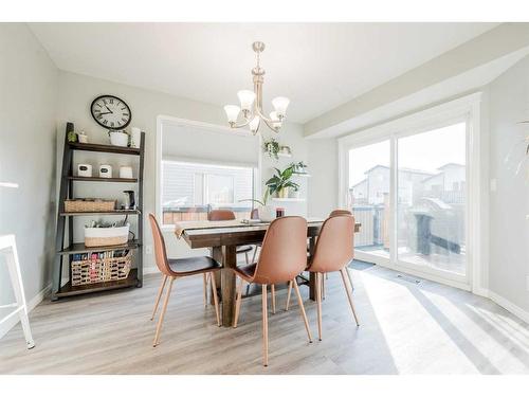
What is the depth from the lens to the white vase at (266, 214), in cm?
230.3
